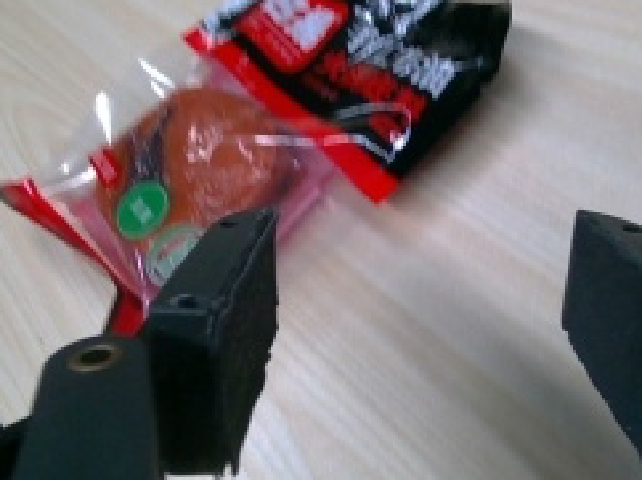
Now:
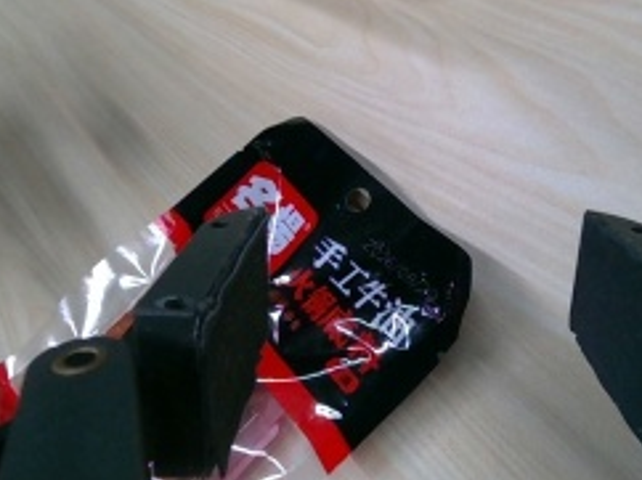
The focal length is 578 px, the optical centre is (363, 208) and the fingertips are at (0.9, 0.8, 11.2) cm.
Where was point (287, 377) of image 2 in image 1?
[331, 128]
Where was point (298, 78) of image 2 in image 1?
out of view
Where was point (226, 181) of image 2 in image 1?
[249, 3]
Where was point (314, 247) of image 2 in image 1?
[347, 32]
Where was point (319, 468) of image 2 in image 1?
[364, 202]
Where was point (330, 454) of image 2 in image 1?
[377, 187]
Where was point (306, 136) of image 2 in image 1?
out of view
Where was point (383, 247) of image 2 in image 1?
[415, 21]
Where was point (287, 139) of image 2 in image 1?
out of view
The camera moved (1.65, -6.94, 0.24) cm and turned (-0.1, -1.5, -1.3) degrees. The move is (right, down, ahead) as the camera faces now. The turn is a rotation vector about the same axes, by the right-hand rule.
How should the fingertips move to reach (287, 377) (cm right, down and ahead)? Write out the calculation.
In image 1: (331, 128)
Lens distortion: small
Corrected for the turn = (331, 128) rotated by (0.1, 1.5, 1.3) degrees = (348, 127)
Parallax in y = 127 - 377 = -250 px
Pixels from centre = 127 - 208 = -81 px
Depth = (focal length * move down - pixels from centre * move ahead) / parallax = (578 * (-6.94) - (-81) * 0.24) / (-250) = (-4011.32 - (-19.44)) / (-250) = -3991.88 / (-250) = 16.0 cm
Right of the camera = (x - centre x) * depth / focal length = (287 - 363) * 16.0 / 578 = -2.1 cm
Down from the camera = (y - centre y) * depth / focal length = (377 - 208) * 16.0 / 578 = 4.7 cm
From the fingertips = (right, down, depth) - fingertips = (-2.1, 4.7, 16.0) - (0.9, 0.8, 11.2) = (-3.0, 3.9, 4.8) cm
Between the fingers? no
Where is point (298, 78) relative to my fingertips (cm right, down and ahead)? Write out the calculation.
In image 1: out of view, so can't triangulate
Depth by eye ≈ 24.1 cm
Right of the camera = (x - centre x) * depth / focal length = (298 - 363) * 24.1 / 578 = -2.7 cm
Down from the camera = (y - centre y) * depth / focal length = (78 - 208) * 24.1 / 578 = -5.4 cm
From the fingertips = (right, down, depth) - fingertips = (-2.7, -5.4, 24.1) - (0.9, 0.8, 11.2) = (-3.6, -6.2, 12.9) cm
Between the fingers? no
